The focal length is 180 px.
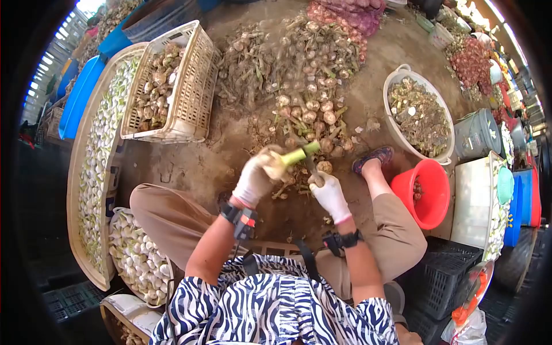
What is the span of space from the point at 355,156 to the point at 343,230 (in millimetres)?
487

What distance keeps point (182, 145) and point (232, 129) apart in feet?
0.91

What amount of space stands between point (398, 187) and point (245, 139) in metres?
0.72

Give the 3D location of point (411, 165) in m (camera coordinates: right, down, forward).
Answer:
(0.700, -0.073, 0.795)

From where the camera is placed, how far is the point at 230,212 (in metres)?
0.37

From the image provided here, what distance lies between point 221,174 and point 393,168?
85.6 centimetres

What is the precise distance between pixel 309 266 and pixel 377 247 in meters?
0.20

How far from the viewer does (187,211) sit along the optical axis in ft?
1.47

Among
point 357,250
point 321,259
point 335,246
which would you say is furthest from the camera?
point 321,259

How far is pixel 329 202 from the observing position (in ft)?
1.32

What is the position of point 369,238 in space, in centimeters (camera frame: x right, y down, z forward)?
(25.1, 18.0, 46.2)

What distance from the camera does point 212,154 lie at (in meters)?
0.78

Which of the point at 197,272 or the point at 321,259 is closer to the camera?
the point at 197,272

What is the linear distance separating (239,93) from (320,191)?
0.60 meters

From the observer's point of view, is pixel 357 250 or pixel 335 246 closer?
pixel 357 250

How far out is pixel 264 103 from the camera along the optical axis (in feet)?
2.57

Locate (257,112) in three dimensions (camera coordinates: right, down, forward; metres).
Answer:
(-0.130, -0.313, 0.780)

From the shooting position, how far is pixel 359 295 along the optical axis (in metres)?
0.34

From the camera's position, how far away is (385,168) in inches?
28.73

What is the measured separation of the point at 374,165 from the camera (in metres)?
0.69

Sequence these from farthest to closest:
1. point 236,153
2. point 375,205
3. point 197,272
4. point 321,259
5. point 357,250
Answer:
point 236,153
point 375,205
point 321,259
point 357,250
point 197,272

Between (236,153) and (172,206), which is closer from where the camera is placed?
(172,206)

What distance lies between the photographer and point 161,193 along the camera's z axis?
15.19 inches
